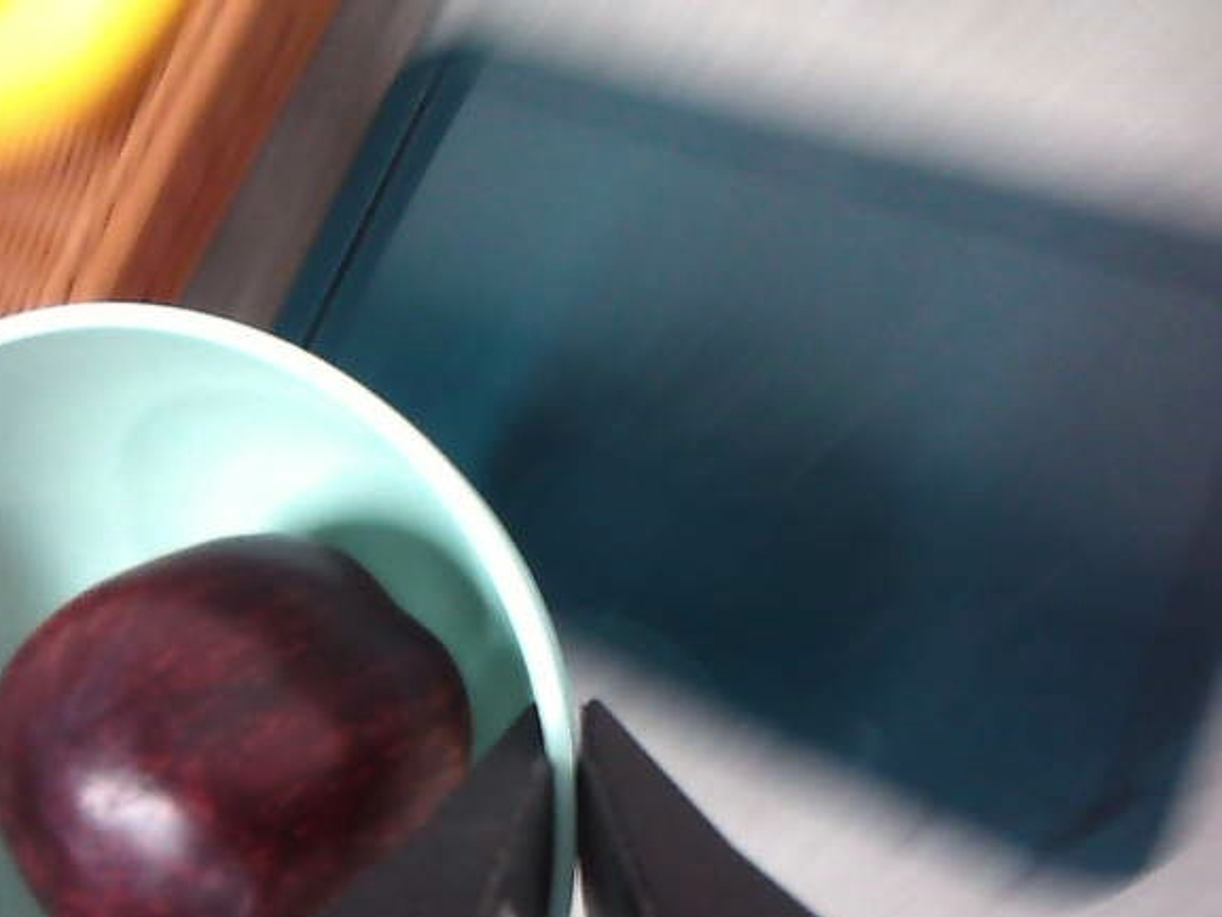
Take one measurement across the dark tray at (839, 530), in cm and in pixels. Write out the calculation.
Physical size ≈ 15.1 cm
Edge pixels: (707, 705), (851, 158)
Apparent size = √((851 - 707)² + (705 - 158)²) = 566 px
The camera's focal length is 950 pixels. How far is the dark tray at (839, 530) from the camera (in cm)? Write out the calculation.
Distance = focal length × physical size / apparent size = 950 × 15.1 / 566 = 25.3 cm
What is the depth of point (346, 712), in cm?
11.8
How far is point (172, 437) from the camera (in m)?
0.144
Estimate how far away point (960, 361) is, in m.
0.242
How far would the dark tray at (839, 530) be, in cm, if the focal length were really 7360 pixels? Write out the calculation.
Distance = focal length × physical size / apparent size = 7360 × 15.1 / 566 = 196.4 cm
